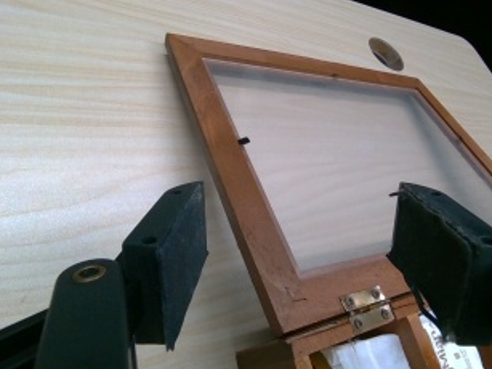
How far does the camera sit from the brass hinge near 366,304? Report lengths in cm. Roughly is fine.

15 cm

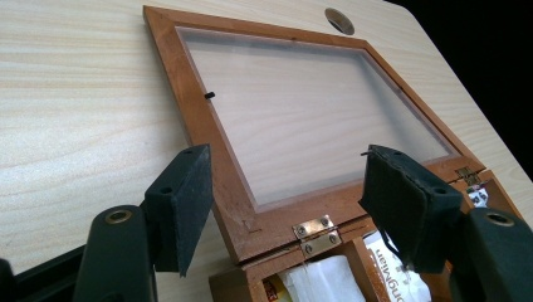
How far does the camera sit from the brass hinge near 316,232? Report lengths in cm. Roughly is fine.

13 cm

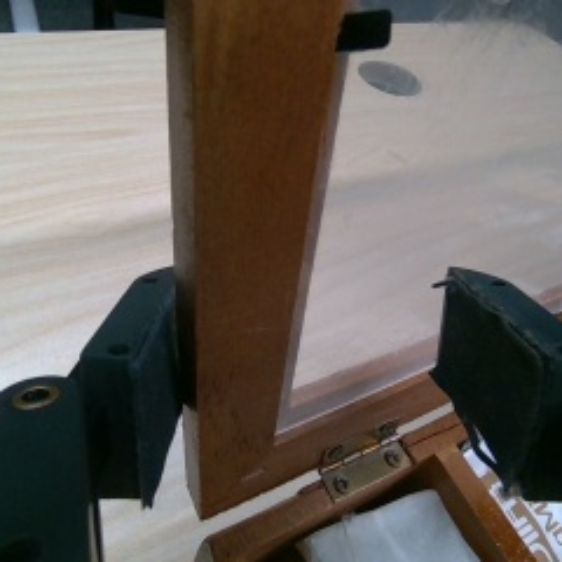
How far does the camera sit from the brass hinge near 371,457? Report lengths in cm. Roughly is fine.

13 cm

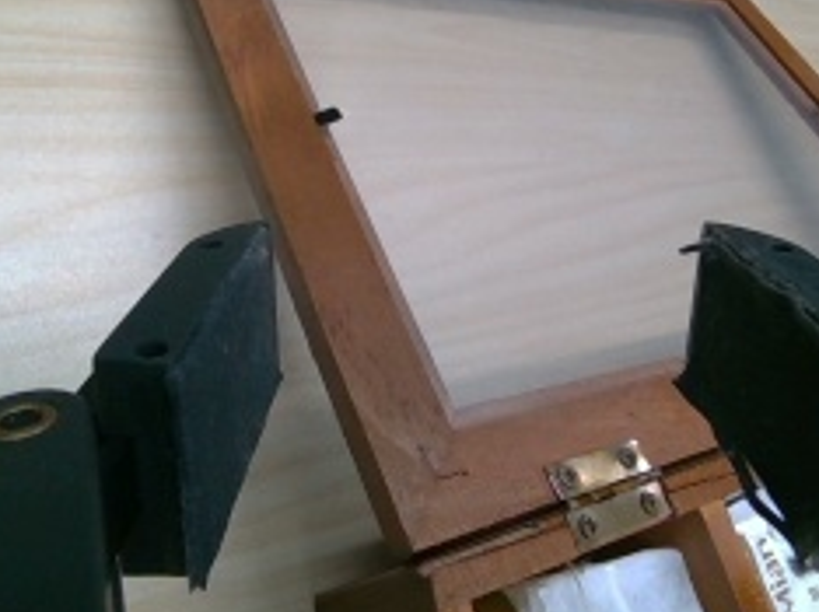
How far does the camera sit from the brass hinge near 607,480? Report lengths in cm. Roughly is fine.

14 cm

